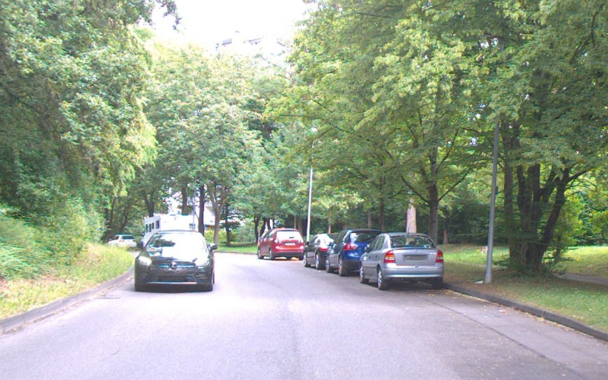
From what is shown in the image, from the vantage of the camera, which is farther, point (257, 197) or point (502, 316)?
point (257, 197)

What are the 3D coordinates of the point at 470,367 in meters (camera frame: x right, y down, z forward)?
(1.85, 1.89, 9.57)

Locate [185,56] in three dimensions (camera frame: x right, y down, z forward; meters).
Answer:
(-9.16, -9.94, 70.54)

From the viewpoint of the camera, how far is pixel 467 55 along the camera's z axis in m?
19.8

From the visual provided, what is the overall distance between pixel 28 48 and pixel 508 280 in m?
12.5

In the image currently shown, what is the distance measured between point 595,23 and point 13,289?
1328 centimetres

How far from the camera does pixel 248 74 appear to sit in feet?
240

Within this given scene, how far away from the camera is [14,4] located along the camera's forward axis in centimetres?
1505

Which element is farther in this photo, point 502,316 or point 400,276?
point 400,276

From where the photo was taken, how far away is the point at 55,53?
18.6 m

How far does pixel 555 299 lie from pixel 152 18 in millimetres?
11080

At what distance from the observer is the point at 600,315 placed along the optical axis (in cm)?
1349

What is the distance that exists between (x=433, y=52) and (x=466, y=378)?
11.8 metres

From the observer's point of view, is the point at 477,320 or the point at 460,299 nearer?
the point at 477,320

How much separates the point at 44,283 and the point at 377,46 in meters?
9.69

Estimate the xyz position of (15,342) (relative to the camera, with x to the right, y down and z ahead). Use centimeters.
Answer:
(-370, 189, 1173)

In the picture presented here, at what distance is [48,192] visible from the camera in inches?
1031

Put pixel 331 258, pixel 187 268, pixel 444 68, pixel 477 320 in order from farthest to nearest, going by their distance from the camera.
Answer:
pixel 331 258 → pixel 187 268 → pixel 444 68 → pixel 477 320

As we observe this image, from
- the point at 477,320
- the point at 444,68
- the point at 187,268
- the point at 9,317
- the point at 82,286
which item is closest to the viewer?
the point at 9,317

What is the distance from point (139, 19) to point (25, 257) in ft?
20.6

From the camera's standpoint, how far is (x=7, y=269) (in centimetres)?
1793

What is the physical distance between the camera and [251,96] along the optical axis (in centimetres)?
7424

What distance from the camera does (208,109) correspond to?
6727cm
